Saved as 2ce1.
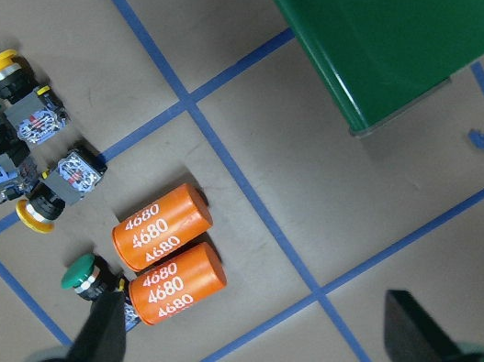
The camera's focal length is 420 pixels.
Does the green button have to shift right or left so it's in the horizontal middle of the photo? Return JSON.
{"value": "right"}
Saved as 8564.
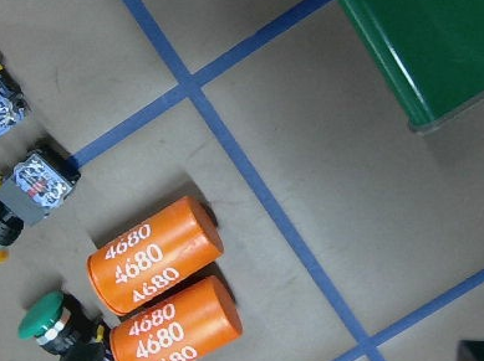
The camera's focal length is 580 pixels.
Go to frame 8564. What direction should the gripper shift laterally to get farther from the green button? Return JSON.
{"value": "right"}
